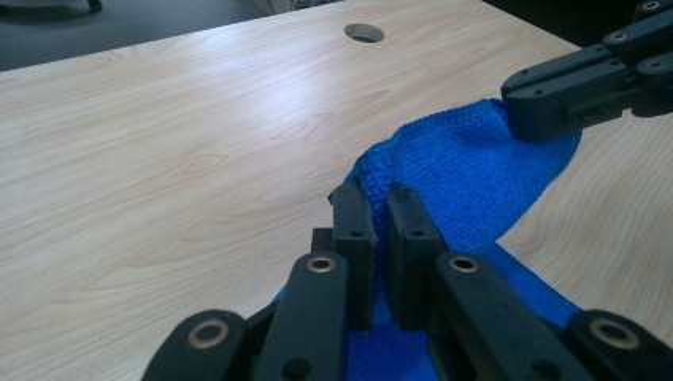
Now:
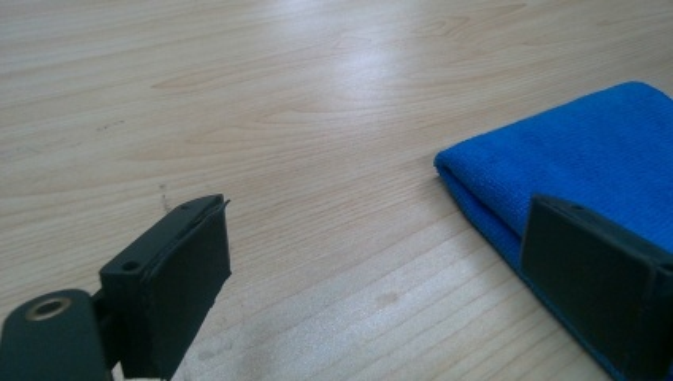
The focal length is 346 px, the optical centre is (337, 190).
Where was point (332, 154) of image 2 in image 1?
[168, 321]
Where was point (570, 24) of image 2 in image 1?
[427, 110]
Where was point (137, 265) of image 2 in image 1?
on the gripper
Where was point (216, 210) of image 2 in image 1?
on the gripper
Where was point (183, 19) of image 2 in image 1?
[8, 154]
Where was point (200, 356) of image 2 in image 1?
out of view
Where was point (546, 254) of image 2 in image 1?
on the gripper
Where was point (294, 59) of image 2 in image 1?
[138, 194]
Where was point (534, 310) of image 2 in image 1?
out of view
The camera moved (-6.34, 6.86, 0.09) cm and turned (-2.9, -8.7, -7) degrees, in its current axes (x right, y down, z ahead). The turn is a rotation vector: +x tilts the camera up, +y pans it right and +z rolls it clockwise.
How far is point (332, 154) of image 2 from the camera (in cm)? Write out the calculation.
Same point in image 1: (168, 321)
Lens distortion: small
With the camera's turn undone = (168, 321) rotated by (2.9, 8.7, 7) degrees = (219, 277)
Shift in y = 277 - 154 = 123 px
Pixels from centre = 277 - 190 = 87 px
Depth = (focal length * move down - pixels from centre * move ahead) / shift = (346 * 6.86 - 87 * 0.09) / 123 = (2373.56 - 7.83) / 123 = 2365.73 / 123 = 19.2 cm
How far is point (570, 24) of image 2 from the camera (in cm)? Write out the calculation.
Same point in image 1: (427, 110)
Lens distortion: small
With the camera's turn undone = (427, 110) rotated by (2.9, 8.7, 7) degrees = (498, 102)
Shift in y = 102 - 24 = 78 px
Pixels from centre = 102 - 190 = -88 px
Depth = (focal length * move down - pixels from centre * move ahead) / shift = (346 * 6.86 - (-88) * 0.09) / 78 = (2373.56 - (-7.92)) / 78 = 2381.48 / 78 = 30.5 cm
